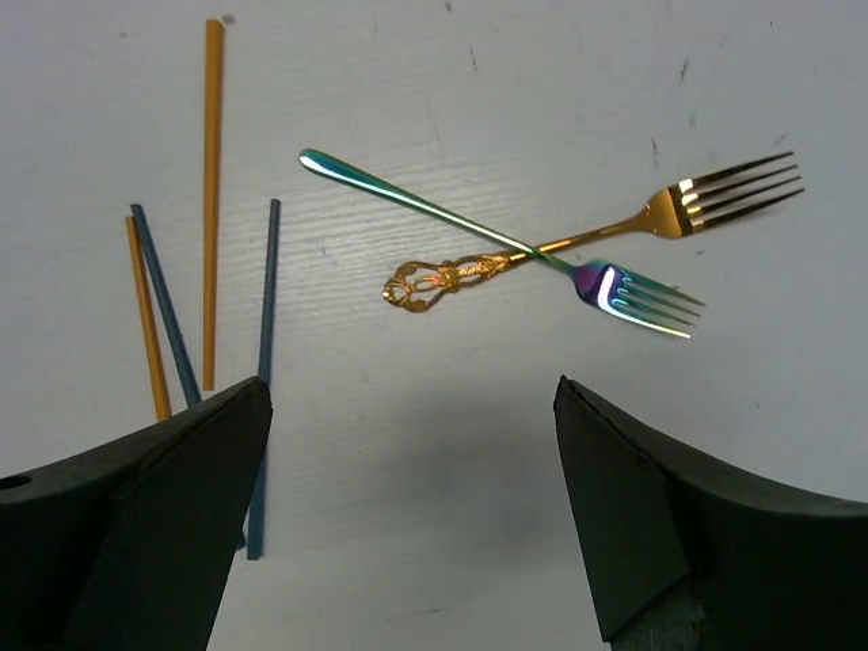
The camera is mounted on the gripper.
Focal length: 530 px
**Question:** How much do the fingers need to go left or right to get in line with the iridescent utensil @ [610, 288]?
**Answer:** right: 3.8 inches

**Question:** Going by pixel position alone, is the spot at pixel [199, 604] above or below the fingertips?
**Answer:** below

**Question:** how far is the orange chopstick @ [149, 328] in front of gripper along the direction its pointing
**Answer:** 3.7 inches

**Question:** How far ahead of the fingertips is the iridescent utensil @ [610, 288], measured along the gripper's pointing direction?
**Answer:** 4.2 inches

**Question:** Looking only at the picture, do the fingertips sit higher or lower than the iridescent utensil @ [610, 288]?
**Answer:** lower

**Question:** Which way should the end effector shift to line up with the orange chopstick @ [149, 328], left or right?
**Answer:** left

